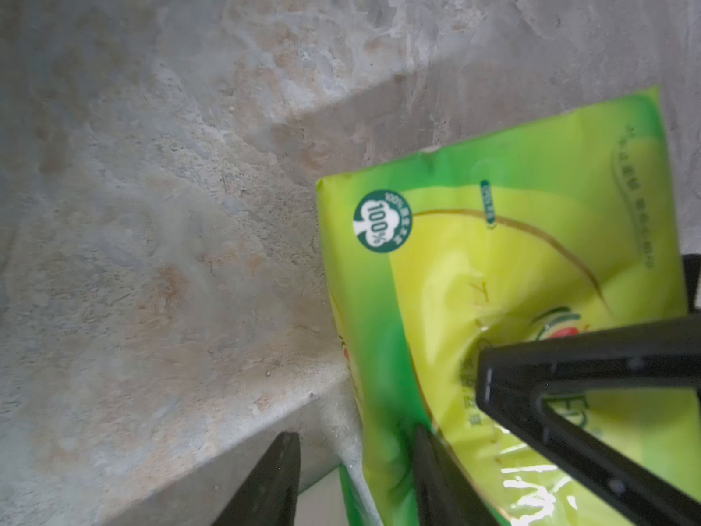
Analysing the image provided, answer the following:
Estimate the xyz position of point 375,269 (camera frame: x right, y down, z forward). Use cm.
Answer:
(0.8, 0.2, 9.0)

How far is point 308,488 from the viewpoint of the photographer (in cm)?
13.0

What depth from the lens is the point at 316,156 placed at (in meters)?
0.128

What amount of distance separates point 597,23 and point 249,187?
192 millimetres

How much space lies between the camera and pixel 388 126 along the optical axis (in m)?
0.133

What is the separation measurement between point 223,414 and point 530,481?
0.115 m

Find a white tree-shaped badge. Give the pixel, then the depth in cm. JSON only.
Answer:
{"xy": [381, 220], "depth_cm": 9.0}

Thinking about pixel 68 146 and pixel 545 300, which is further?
pixel 68 146

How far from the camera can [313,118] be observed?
127 millimetres

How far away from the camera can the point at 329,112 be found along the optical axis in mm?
128

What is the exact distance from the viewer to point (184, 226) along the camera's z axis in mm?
120

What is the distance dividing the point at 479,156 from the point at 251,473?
0.335ft

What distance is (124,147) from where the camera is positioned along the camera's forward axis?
0.377 ft

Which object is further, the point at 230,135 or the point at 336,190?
the point at 230,135

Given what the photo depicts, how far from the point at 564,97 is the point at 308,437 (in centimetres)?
19.9

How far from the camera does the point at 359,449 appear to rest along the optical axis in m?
0.134

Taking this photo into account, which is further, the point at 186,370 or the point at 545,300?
the point at 186,370

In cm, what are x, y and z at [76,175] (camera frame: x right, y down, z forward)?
(-10.0, -3.0, 11.2)
